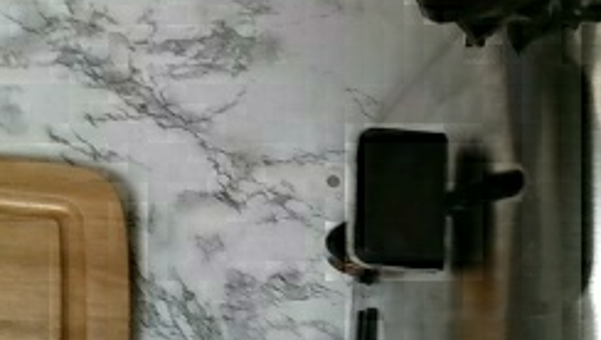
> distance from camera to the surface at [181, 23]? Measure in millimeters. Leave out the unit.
367
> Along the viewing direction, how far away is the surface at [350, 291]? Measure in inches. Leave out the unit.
13.8
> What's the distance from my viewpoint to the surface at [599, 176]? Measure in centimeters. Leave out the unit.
18.1
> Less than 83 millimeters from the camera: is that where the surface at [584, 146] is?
No.
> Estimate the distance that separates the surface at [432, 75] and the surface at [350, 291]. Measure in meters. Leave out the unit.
0.128
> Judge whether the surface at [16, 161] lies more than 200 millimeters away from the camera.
Yes.
